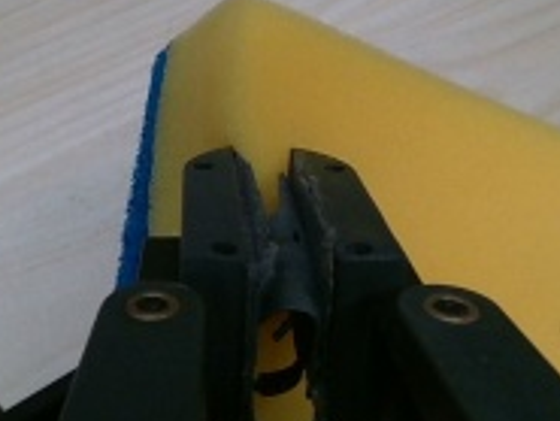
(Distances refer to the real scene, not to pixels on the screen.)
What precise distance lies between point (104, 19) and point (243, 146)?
0.14 metres

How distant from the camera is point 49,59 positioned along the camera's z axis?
0.22 meters

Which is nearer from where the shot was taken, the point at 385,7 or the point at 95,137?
the point at 95,137

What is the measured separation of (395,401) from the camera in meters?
0.08

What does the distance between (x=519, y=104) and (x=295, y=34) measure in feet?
0.41

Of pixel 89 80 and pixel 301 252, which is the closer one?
pixel 301 252

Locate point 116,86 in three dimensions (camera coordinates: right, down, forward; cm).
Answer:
(-5.7, -4.3, 22.3)

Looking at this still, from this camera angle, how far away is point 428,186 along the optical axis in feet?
0.49

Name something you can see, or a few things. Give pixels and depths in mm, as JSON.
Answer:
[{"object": "sponge", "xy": [416, 201], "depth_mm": 145}]

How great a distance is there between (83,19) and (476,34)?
144 millimetres

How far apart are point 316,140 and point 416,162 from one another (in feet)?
0.09

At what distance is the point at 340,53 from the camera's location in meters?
0.14

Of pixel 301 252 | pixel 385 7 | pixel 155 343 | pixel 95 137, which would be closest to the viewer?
pixel 155 343

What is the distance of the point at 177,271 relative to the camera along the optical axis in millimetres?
84

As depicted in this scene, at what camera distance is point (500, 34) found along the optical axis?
0.24m

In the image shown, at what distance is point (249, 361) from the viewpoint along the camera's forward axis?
8.1 cm

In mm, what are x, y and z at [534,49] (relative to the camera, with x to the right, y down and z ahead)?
(90, -58, 244)

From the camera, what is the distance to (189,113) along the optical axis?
0.464 feet
